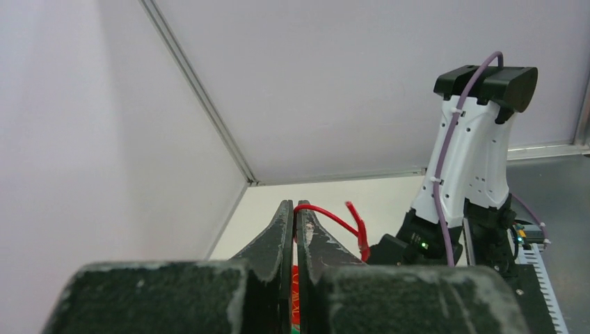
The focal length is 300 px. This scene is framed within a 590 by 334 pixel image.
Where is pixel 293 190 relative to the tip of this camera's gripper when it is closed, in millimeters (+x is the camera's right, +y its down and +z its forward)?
(-20, 58, 884)

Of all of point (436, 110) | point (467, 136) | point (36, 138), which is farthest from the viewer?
point (436, 110)

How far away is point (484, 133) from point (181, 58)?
2.783ft

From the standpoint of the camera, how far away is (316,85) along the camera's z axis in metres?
0.871

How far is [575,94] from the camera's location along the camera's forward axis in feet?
2.336

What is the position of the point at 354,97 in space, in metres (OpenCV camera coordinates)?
(0.157, -0.202, 0.865)

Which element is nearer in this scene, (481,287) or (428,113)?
(481,287)

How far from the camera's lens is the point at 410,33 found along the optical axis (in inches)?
28.22

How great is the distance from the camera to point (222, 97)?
986 millimetres

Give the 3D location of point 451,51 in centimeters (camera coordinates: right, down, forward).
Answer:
(36.7, -28.0, 71.9)

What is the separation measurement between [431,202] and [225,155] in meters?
0.812

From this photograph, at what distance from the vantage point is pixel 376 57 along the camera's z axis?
30.54 inches

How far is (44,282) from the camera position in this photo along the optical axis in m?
0.566

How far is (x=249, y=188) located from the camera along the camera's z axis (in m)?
1.126

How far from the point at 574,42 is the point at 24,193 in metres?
1.154

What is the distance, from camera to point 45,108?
59.0 centimetres

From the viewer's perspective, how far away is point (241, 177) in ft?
3.837

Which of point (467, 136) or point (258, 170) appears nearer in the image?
point (467, 136)

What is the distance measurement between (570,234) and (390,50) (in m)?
0.561

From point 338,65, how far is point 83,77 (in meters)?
0.611

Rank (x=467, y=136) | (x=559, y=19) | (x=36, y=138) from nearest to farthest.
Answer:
1. (x=467, y=136)
2. (x=36, y=138)
3. (x=559, y=19)

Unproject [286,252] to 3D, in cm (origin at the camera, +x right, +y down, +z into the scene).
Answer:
(-0.4, 2.4, 8.5)

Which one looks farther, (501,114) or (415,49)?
(415,49)

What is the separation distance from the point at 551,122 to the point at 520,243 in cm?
36.0

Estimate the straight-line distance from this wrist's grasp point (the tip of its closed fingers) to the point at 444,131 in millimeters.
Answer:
345

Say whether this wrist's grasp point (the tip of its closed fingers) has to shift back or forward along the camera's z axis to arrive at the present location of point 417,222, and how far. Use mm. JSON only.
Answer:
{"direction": "forward", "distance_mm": 289}

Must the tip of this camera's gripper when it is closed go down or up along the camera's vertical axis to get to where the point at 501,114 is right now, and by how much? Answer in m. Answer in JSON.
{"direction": "up", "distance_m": 0.095}
